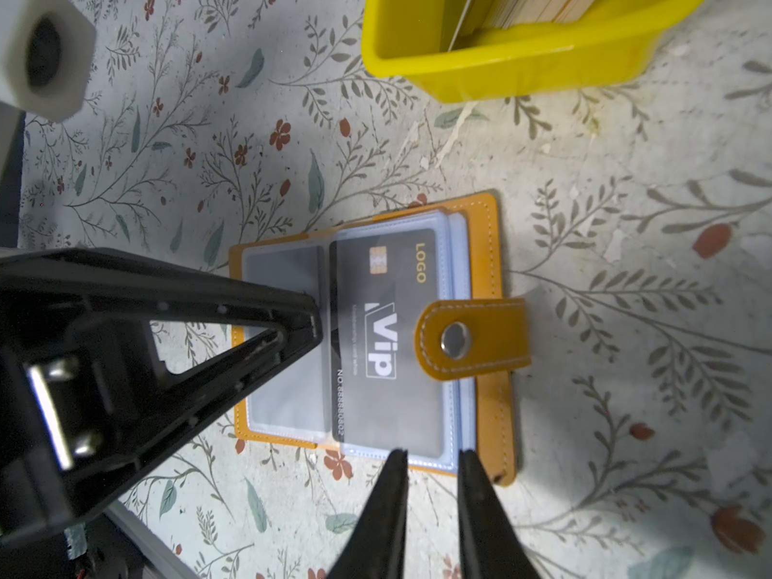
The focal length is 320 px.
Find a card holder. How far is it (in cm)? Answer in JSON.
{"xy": [476, 208], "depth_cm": 12.8}
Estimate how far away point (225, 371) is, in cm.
11.9
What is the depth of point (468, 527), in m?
0.07
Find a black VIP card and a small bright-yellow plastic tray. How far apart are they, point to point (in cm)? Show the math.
Black VIP card: pixel (387, 399), depth: about 13.7 cm
Small bright-yellow plastic tray: pixel (528, 59), depth: about 8.6 cm
Difference across the image: about 11.1 cm
Depth difference = 13.7 - 8.6 = 5.1 cm
Total distance = sqrt(difference across the image^2 + depth difference^2) = sqrt(11.1^2 + 5.1^2) = 12.2 cm
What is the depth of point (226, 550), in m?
0.20
